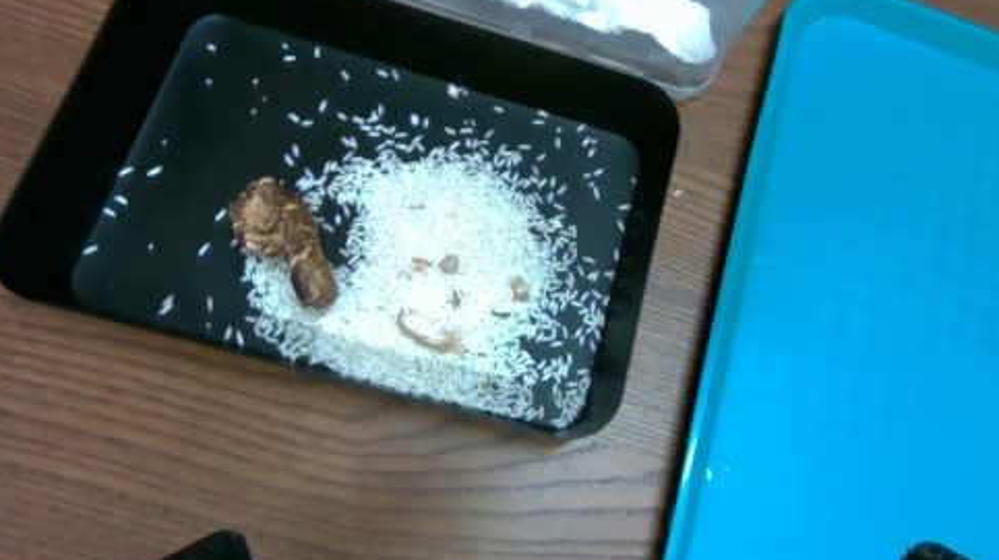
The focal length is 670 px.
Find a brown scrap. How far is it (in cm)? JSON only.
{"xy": [276, 228], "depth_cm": 30.0}
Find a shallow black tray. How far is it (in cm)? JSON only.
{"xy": [110, 131], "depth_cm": 31.2}
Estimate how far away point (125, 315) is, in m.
0.307
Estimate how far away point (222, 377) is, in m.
0.311
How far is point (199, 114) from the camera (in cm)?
33.5
